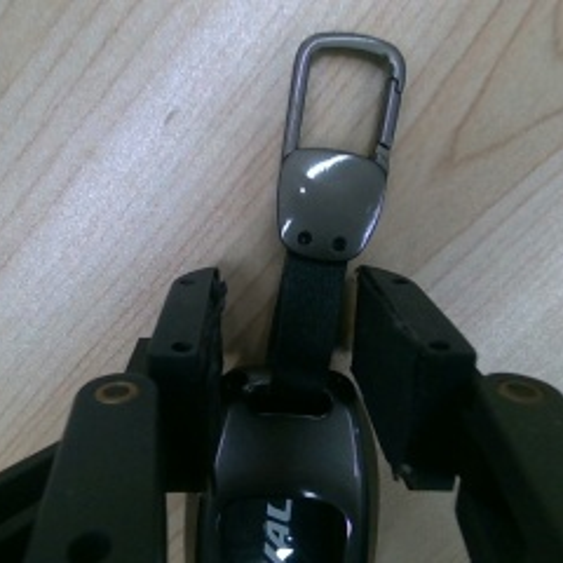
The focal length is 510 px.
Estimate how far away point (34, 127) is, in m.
0.106
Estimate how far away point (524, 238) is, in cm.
10.7
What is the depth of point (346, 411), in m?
0.088
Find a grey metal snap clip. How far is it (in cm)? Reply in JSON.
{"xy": [331, 181], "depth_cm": 8.5}
